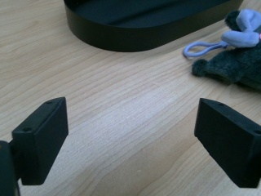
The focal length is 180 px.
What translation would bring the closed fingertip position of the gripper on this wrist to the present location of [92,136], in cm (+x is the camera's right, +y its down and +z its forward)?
(-2.9, 2.3, 2.2)

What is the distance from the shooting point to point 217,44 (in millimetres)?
197

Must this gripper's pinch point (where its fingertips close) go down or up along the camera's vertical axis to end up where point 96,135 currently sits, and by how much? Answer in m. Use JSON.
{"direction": "down", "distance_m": 0.022}

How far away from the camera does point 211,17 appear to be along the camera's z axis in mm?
246

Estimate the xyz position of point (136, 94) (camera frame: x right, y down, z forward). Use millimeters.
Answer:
(5, -3, 167)

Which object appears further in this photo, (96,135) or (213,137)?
(96,135)

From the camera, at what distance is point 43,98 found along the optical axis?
0.499 feet

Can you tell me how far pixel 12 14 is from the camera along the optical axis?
22.8 cm

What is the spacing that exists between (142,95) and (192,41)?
11.5 centimetres

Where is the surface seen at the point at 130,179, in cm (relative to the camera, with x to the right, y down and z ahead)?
(0.0, 5.5, 12.1)

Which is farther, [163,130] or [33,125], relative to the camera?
[163,130]

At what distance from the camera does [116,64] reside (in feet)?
0.619

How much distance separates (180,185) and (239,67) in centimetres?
11.8

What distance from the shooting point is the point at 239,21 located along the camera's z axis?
18.1 centimetres

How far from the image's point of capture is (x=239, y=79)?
174 mm

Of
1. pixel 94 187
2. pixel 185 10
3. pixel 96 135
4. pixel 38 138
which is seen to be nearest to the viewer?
pixel 38 138

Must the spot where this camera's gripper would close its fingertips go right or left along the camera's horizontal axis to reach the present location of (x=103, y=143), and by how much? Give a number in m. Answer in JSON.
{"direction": "left", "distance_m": 0.020}

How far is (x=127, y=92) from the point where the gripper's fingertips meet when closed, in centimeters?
5.4

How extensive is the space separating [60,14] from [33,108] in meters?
0.159

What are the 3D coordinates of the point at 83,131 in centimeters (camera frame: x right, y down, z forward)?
(-3.8, 2.6, 13.8)

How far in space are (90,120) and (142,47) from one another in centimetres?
10.6

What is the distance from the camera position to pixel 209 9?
22.8cm

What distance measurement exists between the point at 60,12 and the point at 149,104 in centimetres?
19.0

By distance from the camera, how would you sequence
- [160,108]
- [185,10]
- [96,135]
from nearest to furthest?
1. [96,135]
2. [160,108]
3. [185,10]

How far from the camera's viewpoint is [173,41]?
0.737 feet

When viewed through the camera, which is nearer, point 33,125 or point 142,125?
point 33,125

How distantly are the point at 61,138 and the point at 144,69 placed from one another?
123mm
